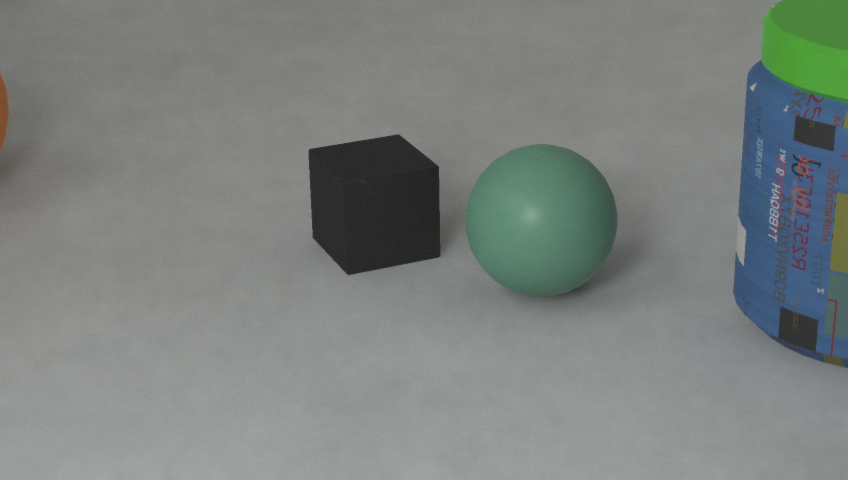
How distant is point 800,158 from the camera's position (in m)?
0.458

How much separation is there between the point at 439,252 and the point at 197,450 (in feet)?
0.465

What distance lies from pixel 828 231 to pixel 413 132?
0.814 ft

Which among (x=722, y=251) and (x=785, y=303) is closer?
(x=785, y=303)

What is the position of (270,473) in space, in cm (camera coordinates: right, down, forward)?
(-4.1, 6.2, 43.0)

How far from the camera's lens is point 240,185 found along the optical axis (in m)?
0.621

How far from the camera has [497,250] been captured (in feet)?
1.656

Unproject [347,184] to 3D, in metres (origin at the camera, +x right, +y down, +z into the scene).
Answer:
(-0.025, -0.018, 0.531)

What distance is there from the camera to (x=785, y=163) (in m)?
0.463

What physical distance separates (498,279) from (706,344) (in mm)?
69

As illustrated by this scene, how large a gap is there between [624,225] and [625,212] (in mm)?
12

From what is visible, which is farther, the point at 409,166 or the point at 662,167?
the point at 662,167

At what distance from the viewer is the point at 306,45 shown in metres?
0.789

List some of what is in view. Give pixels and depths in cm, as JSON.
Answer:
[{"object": "ball", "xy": [541, 220], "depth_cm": 49.7}]

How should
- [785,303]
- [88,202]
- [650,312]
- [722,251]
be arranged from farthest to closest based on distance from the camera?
[88,202] → [722,251] → [650,312] → [785,303]

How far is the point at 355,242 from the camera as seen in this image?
0.540m

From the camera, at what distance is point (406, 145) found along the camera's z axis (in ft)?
1.836

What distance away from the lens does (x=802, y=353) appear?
48.4 cm
